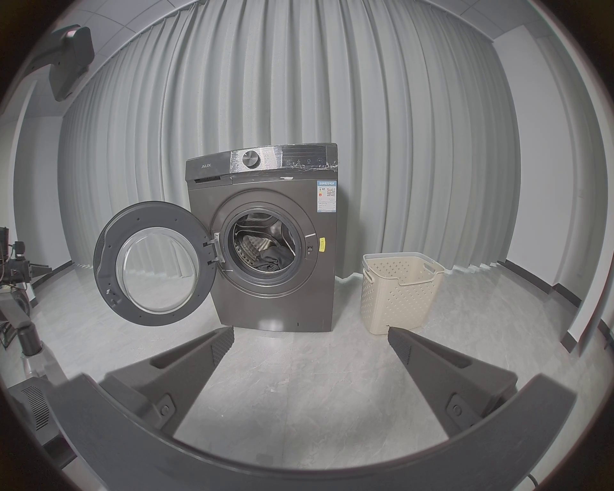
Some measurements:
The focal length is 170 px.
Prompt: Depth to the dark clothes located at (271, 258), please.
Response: Around 77.2 cm.

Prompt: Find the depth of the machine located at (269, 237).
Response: Its depth is about 91.7 cm.

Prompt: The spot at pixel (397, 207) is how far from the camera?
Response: About 109.6 cm from the camera.

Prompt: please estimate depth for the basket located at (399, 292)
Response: I'd estimate 64.7 cm.

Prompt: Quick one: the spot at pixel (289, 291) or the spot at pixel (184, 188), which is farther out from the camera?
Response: The spot at pixel (184, 188) is further away.

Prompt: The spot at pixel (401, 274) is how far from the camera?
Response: Close to 89.1 cm.

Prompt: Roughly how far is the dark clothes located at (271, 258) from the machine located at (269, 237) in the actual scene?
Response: My estimate is 18.6 cm.

